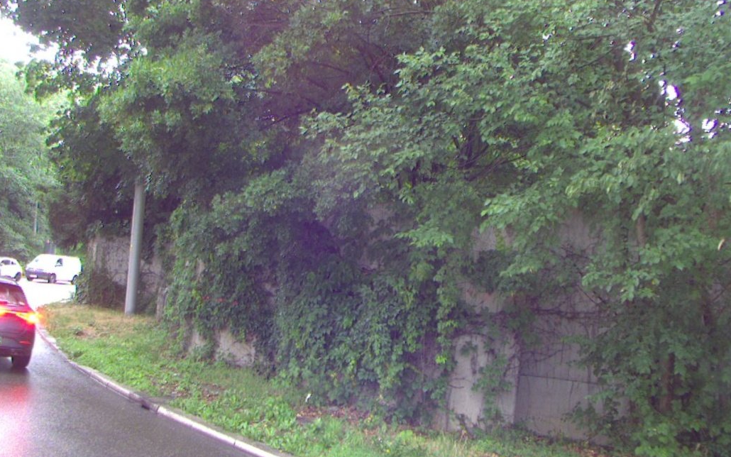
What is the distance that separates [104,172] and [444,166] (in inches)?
600

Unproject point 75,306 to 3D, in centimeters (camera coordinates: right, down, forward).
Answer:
(-1063, 272, 2497)

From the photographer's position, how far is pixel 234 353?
13.4 meters

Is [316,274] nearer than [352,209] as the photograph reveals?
No

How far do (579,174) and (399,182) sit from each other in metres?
1.78

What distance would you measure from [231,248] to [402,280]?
2631 millimetres

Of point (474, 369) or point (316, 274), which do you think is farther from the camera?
point (316, 274)

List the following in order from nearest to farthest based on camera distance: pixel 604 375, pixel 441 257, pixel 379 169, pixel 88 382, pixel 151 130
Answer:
pixel 379 169
pixel 441 257
pixel 604 375
pixel 151 130
pixel 88 382

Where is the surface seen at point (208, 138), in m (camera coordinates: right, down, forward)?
(-2.08, -1.14, 9.33)

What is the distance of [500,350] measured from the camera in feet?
30.9

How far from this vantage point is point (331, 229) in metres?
9.27

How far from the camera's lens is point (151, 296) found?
2405 cm

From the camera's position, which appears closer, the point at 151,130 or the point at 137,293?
the point at 151,130

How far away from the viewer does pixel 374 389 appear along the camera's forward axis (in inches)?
382

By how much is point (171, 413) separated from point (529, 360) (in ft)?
16.9

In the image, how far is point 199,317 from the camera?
45.2 ft

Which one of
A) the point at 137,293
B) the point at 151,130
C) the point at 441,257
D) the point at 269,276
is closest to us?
the point at 441,257

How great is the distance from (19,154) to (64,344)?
58.1m

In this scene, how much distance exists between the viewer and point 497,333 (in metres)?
9.30

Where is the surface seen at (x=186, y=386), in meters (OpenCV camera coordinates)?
(-2.82, 2.39, 10.69)

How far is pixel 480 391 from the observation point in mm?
9198

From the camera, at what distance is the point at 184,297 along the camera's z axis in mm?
13983

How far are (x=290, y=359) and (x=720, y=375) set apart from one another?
19.9 ft
